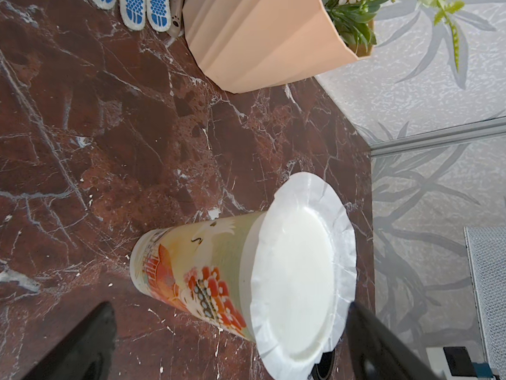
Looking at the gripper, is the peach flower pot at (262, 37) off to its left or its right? That's right.
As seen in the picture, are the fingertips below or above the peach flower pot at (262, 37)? In the picture, the fingertips are below the peach flower pot at (262, 37).
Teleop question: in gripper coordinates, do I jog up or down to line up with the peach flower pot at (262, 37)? Go up.
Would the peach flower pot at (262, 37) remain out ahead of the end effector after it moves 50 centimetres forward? No.
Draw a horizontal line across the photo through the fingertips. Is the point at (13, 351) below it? Yes.
